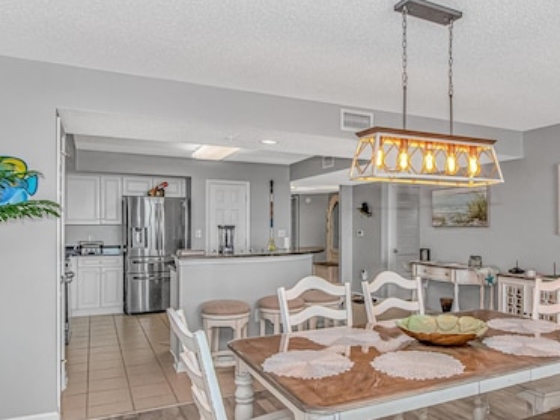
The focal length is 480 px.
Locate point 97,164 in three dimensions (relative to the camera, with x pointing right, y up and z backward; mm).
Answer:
(-2558, 638, -7178)

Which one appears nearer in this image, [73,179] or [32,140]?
[32,140]

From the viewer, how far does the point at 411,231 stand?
7.48 meters

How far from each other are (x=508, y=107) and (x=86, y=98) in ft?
11.3

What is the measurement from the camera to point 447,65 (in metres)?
3.11

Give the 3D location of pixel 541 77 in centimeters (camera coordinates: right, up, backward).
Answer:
(190, 96, -330)

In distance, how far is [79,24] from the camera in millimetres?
2715

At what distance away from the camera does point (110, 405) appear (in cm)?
368

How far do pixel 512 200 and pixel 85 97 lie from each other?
14.6ft

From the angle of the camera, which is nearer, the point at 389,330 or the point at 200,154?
the point at 389,330

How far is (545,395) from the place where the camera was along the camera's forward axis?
2311mm

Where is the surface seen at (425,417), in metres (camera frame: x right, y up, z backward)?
(0.84, -1.19, -2.66)

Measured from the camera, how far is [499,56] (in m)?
2.91

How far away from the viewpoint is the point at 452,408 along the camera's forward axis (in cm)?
331

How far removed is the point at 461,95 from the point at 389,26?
160cm

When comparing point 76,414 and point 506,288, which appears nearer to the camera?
point 76,414

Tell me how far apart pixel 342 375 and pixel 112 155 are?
616cm

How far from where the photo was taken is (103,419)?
11.3 ft

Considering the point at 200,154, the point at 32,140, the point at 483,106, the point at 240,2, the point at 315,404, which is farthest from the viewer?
the point at 200,154

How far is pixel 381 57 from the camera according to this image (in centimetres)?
302

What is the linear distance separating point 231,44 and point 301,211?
9310 millimetres

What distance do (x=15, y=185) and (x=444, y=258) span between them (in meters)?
5.21

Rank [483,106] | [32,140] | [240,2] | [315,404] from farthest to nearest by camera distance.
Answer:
[483,106] > [32,140] > [240,2] > [315,404]
